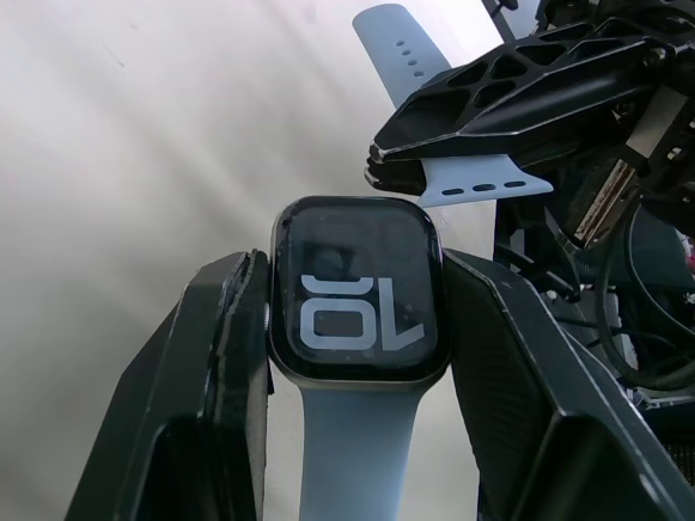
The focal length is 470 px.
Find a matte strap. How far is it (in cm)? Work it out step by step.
Location: (358, 431)
Endpoints: (304, 454), (407, 456)
Apparent size = sqrt((407 - 304)**2 + (456 - 454)**2) = 103 px
True size ~ 2.0 cm
Distance = focal length * true size / apparent size = 470 * 2.0 / 103 = 9.1 cm
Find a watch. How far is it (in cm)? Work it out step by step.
Location: (358, 332)
Endpoints: (273, 358), (449, 358)
Apparent size = 449 - 273 = 176 px
True size ~ 3.1 cm
Distance = focal length * true size / apparent size = 470 * 3.1 / 176 = 8.3 cm
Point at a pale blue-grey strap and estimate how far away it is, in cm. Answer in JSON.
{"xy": [406, 60], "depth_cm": 14.3}
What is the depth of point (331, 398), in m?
0.084
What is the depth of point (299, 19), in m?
0.221
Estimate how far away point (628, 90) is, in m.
0.113
